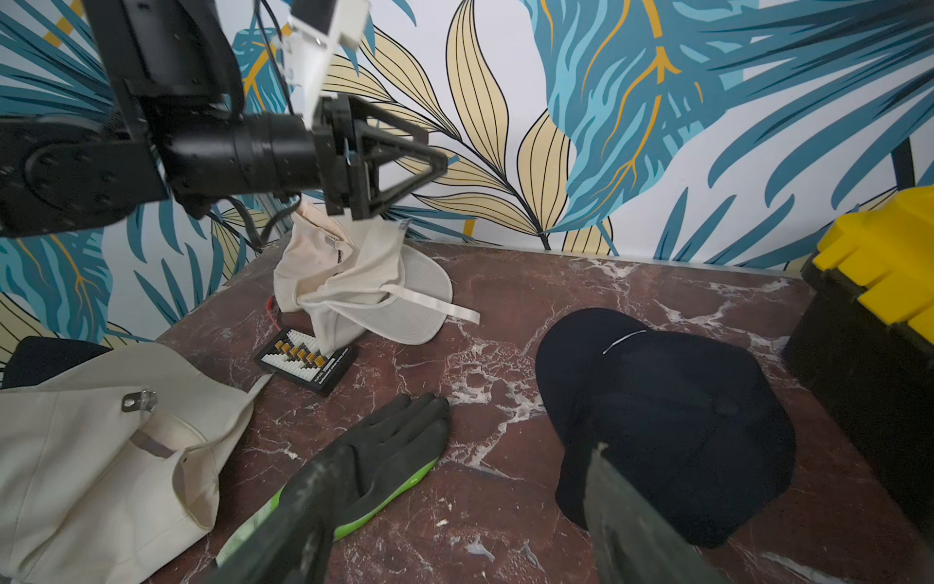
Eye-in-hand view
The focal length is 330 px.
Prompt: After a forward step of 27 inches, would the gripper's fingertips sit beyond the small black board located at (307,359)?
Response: yes

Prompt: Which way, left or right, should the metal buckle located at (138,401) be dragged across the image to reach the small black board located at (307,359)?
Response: right

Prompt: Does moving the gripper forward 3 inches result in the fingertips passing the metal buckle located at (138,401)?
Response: no

